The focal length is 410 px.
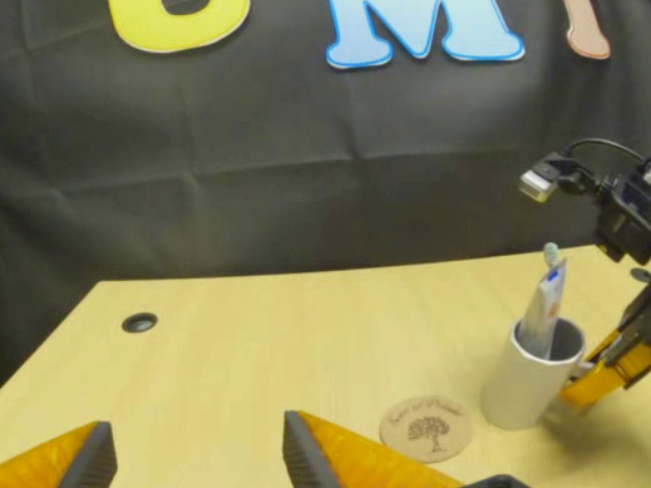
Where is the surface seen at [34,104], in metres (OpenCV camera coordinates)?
(-0.643, -0.383, 0.696)

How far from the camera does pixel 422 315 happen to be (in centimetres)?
61.5

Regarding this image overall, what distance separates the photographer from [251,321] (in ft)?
1.985

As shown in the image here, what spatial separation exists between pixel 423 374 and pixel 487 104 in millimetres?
611

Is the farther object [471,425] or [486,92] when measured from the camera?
[486,92]

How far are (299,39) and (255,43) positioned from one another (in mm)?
89

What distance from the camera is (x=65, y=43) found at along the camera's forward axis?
0.666 m

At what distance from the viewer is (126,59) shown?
69.4 cm

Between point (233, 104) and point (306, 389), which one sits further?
point (233, 104)

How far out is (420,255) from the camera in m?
0.830

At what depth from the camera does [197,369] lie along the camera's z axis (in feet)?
1.599

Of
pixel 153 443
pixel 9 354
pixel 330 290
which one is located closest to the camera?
pixel 153 443

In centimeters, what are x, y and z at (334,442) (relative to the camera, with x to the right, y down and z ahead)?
(0.8, 7.5, 12.2)

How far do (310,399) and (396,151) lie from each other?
21.68 inches

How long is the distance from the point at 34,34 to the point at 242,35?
0.520 meters

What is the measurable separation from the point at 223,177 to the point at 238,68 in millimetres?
257

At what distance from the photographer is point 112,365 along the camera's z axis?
1.571 feet

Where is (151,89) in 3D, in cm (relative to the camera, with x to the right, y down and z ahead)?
(-33.8, -36.9, 71.6)

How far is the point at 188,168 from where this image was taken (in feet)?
2.507

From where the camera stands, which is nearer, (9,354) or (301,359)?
(301,359)

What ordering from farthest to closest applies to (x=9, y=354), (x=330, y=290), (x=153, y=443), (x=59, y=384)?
(x=9, y=354), (x=330, y=290), (x=59, y=384), (x=153, y=443)

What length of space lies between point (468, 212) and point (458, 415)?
1.688 feet

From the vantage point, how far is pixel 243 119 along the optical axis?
747 mm
